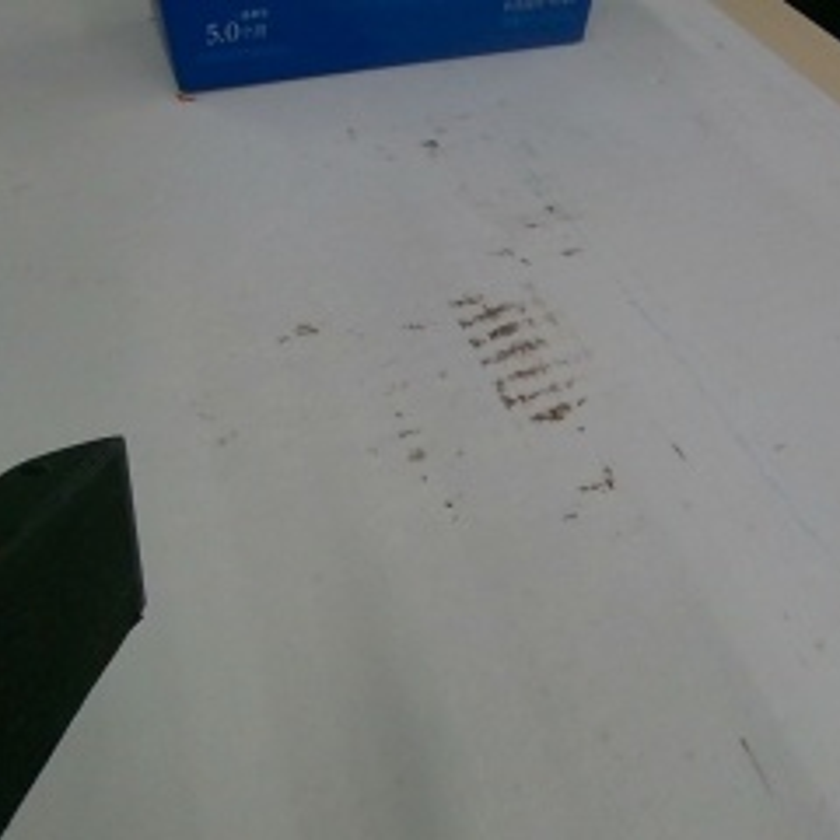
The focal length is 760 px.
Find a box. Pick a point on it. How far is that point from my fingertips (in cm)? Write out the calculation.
Where the fingertips would meet: at (492, 463), depth ≈ 11.2 cm
Box: at (376, 36), depth ≈ 42.0 cm
Ahead = object depth - fingertip depth = 42.0 - 11.2 = 30.8 cm
Right of the fingertips ≈ -4.0 cm
Down from the fingertips ≈ -21.8 cm
Total distance = sqrt(ahead^2 + right^2 + down^2) = sqrt(30.8^2 + (-4.0)^2 + (-21.8)^2) = 37.9 cm
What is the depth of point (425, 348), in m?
0.303
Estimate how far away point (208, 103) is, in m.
0.403
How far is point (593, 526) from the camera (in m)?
0.258
